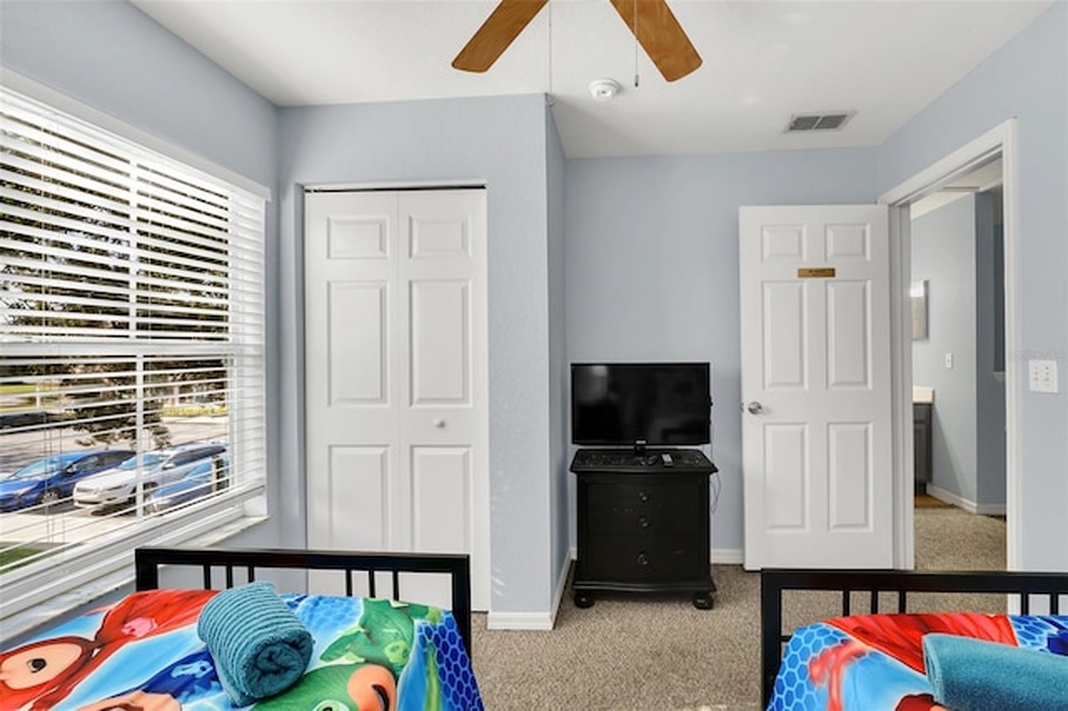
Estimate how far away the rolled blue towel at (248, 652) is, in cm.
111.7
